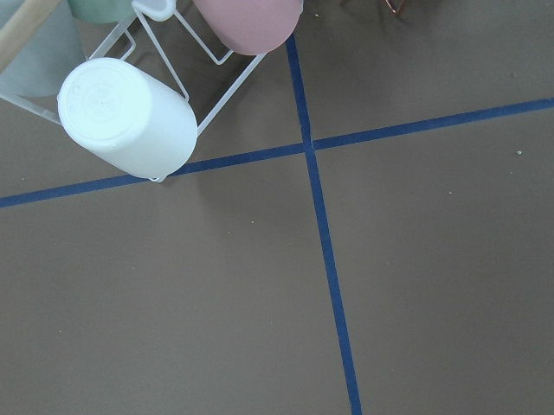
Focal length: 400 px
The point at x=385, y=162 sits 391 mm from the camera.
From where the picture was taken, the point at x=107, y=250 is about 401 mm away.
The z-distance from the camera to the point at x=465, y=321 is 384 mm.
The distance between the lens and the point at x=206, y=221 is 398 mm.
The additional distance from the camera to the point at x=149, y=299, beyond the point at x=80, y=100, is 161 mm.
Relative to the camera, the point at x=376, y=313 sits at a depth of 388 mm.
